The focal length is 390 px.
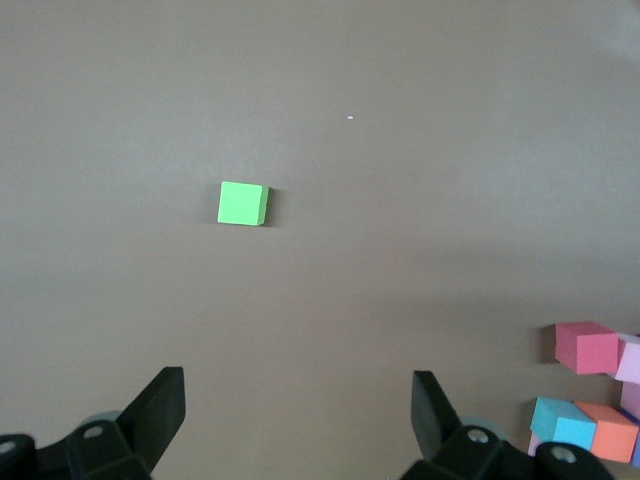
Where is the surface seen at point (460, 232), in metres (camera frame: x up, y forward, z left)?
(0.019, 0.616, -0.218)

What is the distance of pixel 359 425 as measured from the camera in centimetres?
65.8

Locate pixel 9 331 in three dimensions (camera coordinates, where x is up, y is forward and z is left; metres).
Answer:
(-0.150, 0.661, 0.539)

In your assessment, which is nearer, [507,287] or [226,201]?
[226,201]

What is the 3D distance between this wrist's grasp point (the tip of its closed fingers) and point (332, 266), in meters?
0.466

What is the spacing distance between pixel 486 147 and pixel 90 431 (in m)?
0.621

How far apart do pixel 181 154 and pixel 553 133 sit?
1.911 feet

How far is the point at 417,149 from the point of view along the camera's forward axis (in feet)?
1.978

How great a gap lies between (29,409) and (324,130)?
0.702 metres

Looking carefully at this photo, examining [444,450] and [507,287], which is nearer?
[444,450]

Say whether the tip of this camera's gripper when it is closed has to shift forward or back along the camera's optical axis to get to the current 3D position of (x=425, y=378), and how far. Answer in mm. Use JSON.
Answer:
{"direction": "back", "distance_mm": 23}

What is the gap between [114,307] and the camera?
64.9 cm

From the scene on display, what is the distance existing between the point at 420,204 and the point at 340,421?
0.389 metres

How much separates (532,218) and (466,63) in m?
0.261

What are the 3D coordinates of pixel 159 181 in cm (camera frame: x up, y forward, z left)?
(10.1, 62.2, 26.4)

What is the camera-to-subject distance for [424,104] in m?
0.595

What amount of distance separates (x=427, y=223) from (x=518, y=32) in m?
0.316

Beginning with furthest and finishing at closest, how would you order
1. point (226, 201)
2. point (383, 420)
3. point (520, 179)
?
point (383, 420)
point (520, 179)
point (226, 201)

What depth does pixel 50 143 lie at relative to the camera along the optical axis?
621 mm

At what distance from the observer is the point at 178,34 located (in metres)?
0.595

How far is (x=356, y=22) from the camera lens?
0.584 metres

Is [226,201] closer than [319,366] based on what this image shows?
Yes

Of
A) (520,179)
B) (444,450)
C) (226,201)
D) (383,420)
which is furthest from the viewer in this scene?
(383,420)

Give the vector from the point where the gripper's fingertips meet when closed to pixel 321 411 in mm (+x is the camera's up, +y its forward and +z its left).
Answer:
(-223, 494, -7)

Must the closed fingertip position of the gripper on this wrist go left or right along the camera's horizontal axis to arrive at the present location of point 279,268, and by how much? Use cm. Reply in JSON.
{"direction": "left", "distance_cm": 6.1}

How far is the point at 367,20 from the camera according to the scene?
0.583m

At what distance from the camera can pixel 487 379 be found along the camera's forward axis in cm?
64.2
